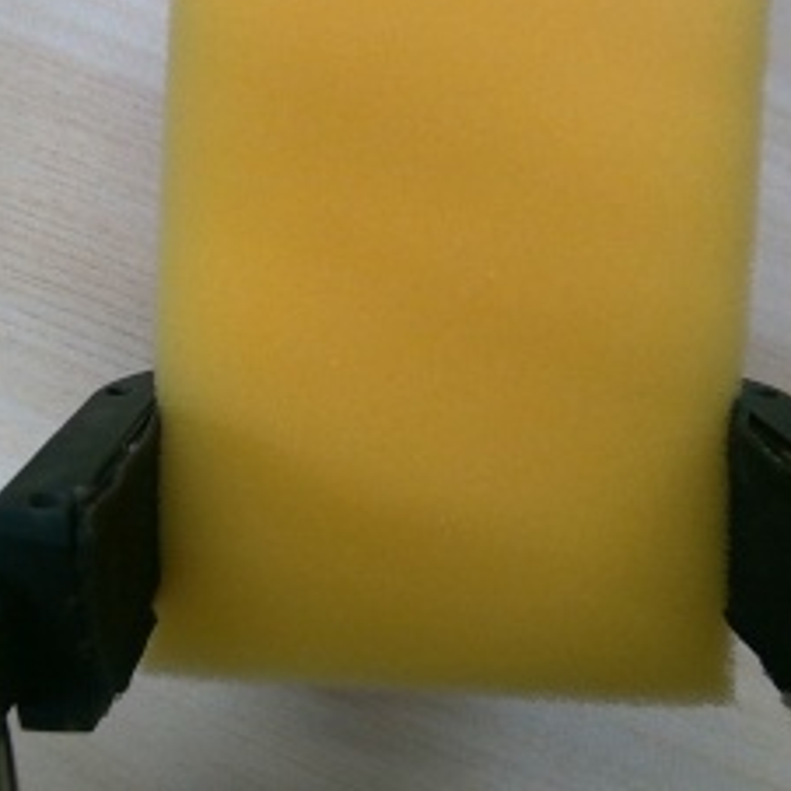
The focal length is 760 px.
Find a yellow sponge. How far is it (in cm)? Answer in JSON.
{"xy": [463, 124], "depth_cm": 8.8}
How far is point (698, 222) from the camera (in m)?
0.09
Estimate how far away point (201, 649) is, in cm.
9.2
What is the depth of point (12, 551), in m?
0.07
